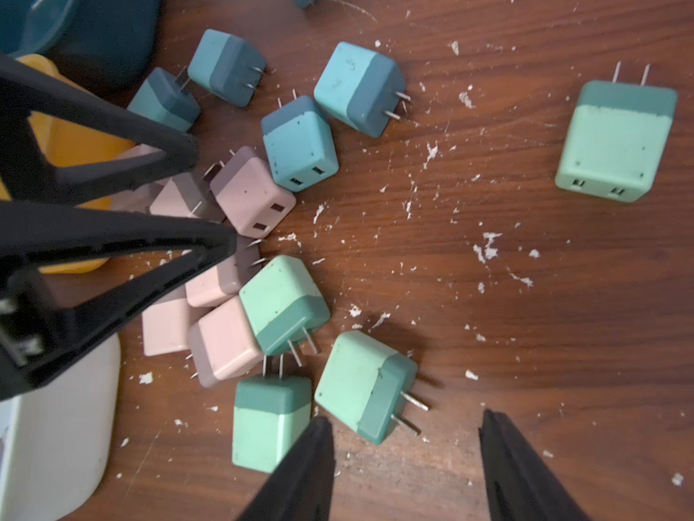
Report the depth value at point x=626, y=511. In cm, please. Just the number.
13.4
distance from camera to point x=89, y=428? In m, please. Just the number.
0.278
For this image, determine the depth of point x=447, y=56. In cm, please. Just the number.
21.8
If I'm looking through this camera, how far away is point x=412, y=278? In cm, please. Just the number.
20.3
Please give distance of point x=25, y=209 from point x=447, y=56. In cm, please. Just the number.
23.4
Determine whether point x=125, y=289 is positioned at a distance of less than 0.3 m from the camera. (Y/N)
Y
